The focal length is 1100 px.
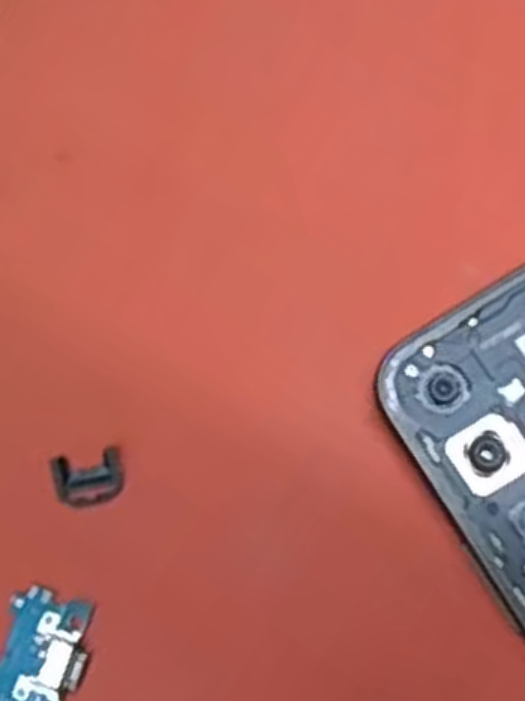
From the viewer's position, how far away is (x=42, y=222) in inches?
9.22

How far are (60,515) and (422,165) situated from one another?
10.5 centimetres

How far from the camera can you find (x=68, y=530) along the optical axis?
0.219 m

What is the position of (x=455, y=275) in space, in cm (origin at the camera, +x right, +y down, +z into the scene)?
(4.1, -1.6, 23.1)

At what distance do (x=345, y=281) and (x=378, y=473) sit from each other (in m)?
0.040

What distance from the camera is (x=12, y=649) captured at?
213 mm

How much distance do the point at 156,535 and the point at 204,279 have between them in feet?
0.173

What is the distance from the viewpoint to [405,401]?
215 millimetres

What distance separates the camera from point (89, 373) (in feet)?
0.748

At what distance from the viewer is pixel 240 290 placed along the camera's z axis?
230 millimetres

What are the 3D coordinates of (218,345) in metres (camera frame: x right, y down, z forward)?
(-0.009, -0.001, 0.228)

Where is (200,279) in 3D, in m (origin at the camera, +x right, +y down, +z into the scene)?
(-0.013, -0.015, 0.230)

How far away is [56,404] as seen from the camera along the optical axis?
0.744 ft

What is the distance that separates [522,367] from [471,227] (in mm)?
36

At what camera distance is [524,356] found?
0.705 feet

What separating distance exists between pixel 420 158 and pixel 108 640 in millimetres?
118

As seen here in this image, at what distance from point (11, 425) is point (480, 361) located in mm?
95

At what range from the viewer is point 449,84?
0.242m
